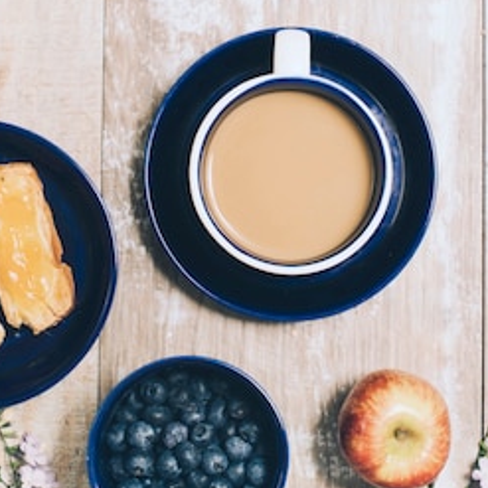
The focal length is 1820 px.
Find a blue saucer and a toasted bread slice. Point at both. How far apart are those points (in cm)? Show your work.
Blue saucer: pixel (240, 275), depth ≈ 109.8 cm
Toasted bread slice: pixel (22, 245), depth ≈ 109.4 cm
Offset in the image plane ≈ 13.2 cm
Depth offset = 109.8 − 109.4 = 0.4 cm
Straight-line distance = √(offset in the image plane² + depth offset²) = √(13.2² + 0.4²) = 13.2 cm
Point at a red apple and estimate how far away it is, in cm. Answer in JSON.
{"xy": [396, 429], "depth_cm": 108.1}
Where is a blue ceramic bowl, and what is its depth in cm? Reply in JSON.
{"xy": [188, 457], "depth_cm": 107.0}
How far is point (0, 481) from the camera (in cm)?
111.8
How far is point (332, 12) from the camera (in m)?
1.13
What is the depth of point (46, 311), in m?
1.10
